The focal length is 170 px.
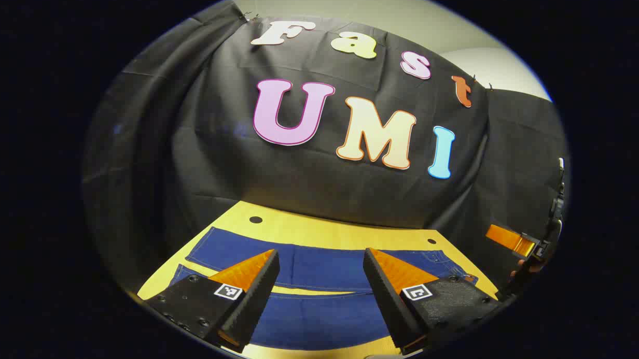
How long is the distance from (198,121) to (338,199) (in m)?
0.73

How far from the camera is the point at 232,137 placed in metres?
0.58

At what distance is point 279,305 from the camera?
0.786 feet

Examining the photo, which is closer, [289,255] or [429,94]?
[289,255]

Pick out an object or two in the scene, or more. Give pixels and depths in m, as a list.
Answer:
- yellow table (324, 229): 0.602 m
- black cloth wall (314, 174): 0.620 m

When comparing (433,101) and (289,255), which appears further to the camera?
(433,101)

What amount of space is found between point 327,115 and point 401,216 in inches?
22.75

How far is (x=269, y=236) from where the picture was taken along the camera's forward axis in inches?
19.45

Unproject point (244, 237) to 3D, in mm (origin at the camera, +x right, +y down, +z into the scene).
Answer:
(-235, 202, 447)

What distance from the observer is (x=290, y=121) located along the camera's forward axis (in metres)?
0.56

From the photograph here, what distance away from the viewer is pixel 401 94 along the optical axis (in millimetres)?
528

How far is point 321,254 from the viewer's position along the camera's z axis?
0.43 metres

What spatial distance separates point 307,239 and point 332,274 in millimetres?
186

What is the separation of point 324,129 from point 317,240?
43.8 cm

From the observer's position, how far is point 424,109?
54.0cm

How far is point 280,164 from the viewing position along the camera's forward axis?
0.61m

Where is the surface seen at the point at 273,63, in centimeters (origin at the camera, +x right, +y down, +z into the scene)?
(-19.2, -53.1, 49.7)
